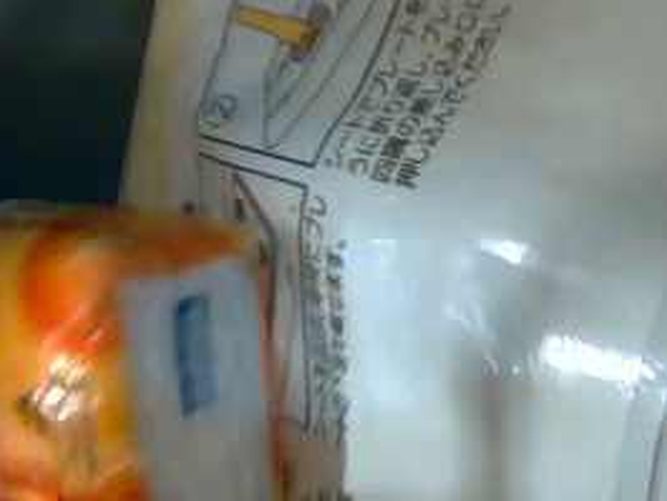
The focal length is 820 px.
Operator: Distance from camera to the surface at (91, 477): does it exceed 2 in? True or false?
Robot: True
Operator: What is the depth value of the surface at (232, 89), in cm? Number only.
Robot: 10.1
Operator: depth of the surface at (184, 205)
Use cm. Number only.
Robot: 10.2
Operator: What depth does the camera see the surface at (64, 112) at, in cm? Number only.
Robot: 13.2
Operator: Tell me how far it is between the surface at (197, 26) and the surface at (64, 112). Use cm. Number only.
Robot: 3.8
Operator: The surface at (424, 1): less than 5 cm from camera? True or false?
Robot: False
